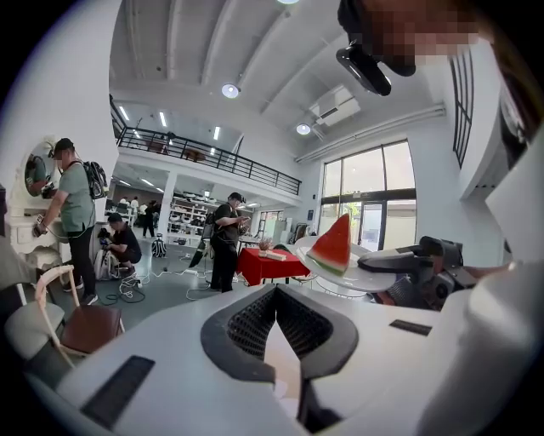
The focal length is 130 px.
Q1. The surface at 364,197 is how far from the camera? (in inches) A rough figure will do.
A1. 151 inches

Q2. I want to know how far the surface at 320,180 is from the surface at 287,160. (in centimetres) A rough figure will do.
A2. 196 centimetres

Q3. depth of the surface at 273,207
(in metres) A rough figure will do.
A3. 7.62 metres

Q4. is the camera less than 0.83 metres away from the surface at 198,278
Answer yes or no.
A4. no

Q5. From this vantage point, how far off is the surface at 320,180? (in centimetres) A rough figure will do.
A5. 538 centimetres

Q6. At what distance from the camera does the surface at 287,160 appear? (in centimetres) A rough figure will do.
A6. 600 centimetres

